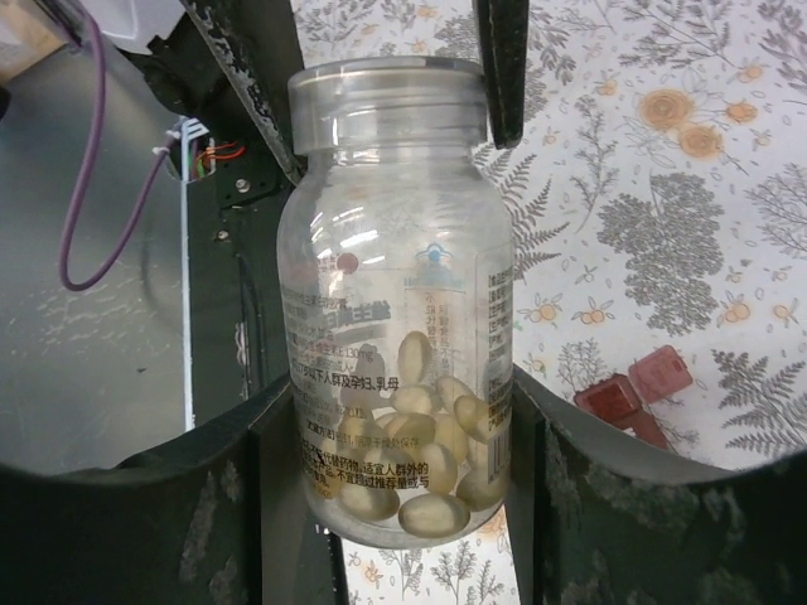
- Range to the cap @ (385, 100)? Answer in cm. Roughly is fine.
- Roughly 8 cm from the viewpoint.
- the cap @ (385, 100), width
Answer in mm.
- About 13 mm across.
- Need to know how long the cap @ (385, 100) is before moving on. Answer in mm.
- I'd say 37 mm.
